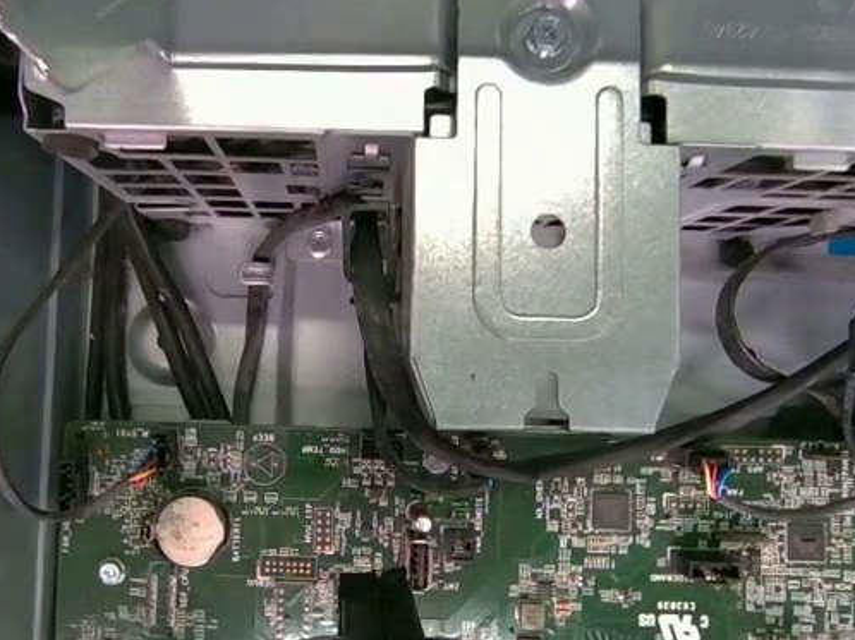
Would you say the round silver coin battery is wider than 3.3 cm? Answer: No.
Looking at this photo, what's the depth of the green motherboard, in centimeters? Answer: 19.9
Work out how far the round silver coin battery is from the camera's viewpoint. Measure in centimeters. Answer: 19.4
